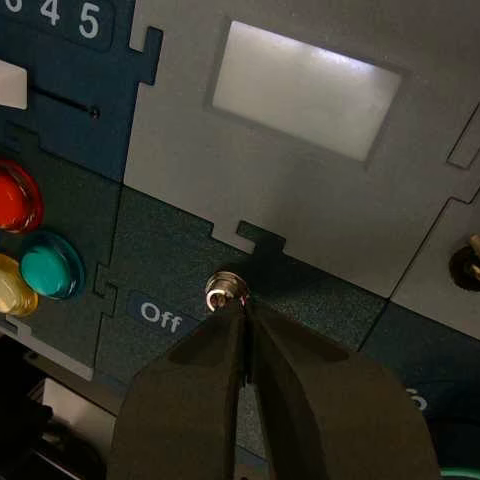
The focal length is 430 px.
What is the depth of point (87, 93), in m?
0.144
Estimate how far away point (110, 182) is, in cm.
15.5
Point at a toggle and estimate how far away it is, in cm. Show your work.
Location: (226, 290)
Edge pixels: (205, 293), (246, 285)
Apparent span = √((246 − 205)² + (293 − 285)²) = 42 px
True span ≈ 1.5 cm
Distance from the camera = focal length × true span ÷ apparent span = 430 × 1.5 ÷ 42 = 15.4 cm
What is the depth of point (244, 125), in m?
0.129
